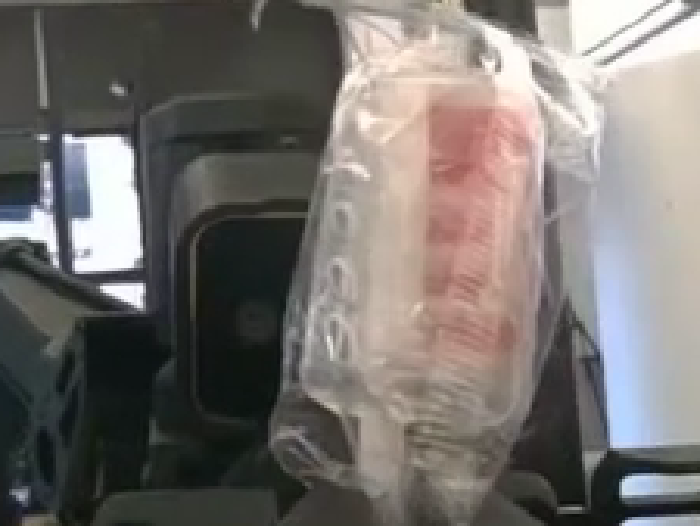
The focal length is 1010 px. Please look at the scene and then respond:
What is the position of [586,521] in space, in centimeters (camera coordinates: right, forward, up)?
(4.5, 19.2, -5.0)

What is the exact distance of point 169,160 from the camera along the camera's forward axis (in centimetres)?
24.0

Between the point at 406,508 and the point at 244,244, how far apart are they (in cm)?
10.8

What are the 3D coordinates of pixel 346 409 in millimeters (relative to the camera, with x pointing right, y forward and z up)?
(0, 101, -15)

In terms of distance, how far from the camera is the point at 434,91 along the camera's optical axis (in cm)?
10.7

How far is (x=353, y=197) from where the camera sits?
107 mm

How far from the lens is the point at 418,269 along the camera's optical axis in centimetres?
10.3

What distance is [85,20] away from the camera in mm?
4599

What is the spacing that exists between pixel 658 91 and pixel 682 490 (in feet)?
14.73

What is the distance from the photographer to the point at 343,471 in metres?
0.10

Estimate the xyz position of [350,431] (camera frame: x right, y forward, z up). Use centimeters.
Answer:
(0.0, 10.0, -1.7)

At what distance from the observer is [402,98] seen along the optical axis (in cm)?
10.8

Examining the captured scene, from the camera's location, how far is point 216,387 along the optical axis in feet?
0.66

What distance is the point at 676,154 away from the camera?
173.28 inches
